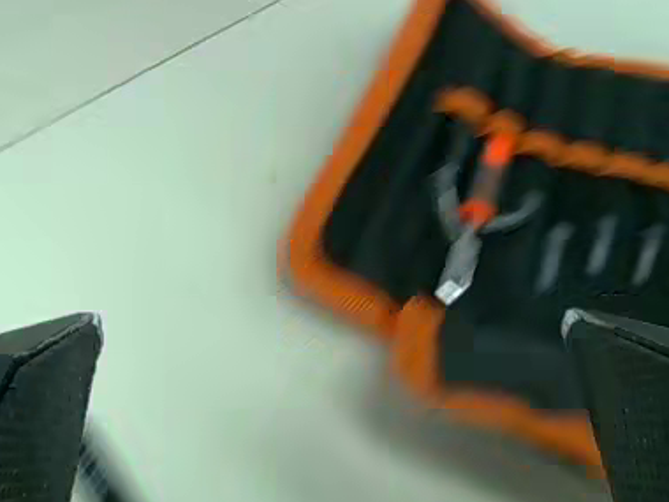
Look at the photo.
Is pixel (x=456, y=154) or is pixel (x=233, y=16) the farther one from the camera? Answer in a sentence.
That's pixel (x=233, y=16).
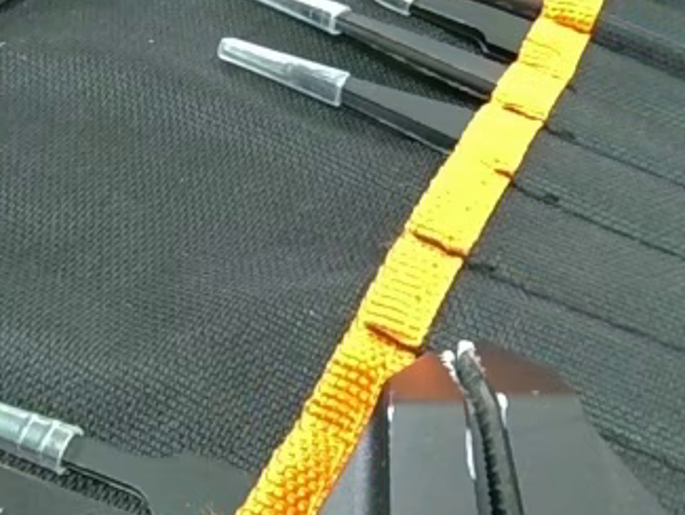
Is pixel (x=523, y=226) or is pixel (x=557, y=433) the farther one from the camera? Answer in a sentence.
That's pixel (x=523, y=226).
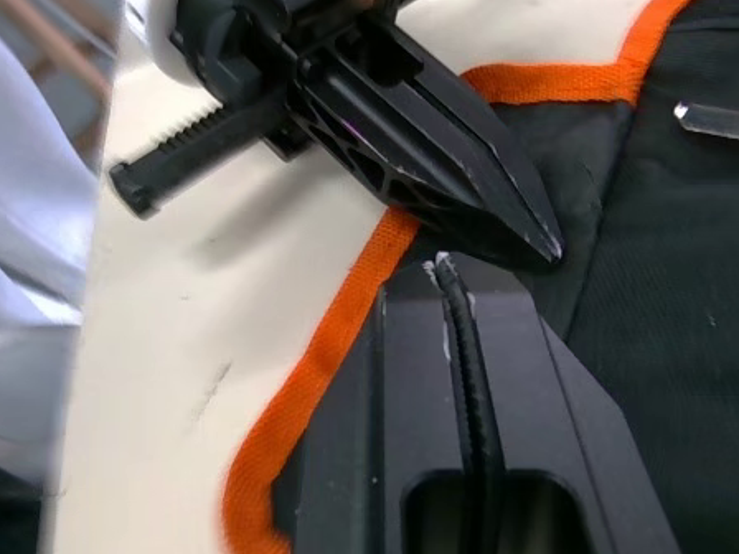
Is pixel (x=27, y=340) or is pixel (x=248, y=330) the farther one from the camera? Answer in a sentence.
That's pixel (x=27, y=340).
